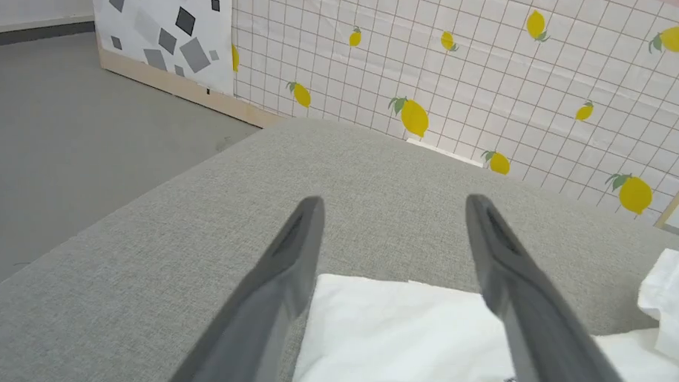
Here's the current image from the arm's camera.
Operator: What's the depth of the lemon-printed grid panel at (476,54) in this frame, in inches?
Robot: approx. 32.1 in
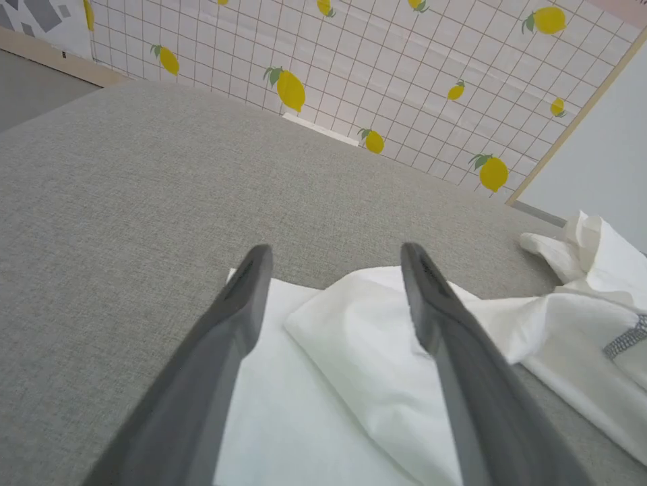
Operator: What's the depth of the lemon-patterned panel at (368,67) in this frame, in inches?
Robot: approx. 30.3 in
